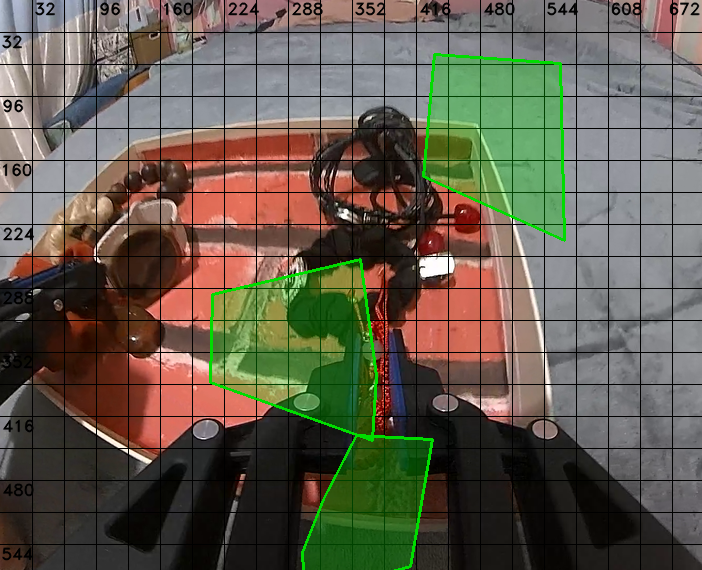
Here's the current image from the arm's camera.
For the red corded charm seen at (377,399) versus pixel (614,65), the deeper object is pixel (614,65).
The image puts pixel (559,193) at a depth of 200 millimetres.
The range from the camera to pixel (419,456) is 65 millimetres.
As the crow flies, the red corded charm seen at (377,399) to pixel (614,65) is 748 millimetres.
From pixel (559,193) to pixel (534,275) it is 94 millimetres.
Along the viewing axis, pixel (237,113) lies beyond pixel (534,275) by 186 millimetres.
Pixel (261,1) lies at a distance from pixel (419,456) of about 1872 millimetres.
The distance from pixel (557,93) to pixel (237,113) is 463 millimetres.
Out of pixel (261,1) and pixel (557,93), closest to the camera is pixel (557,93).
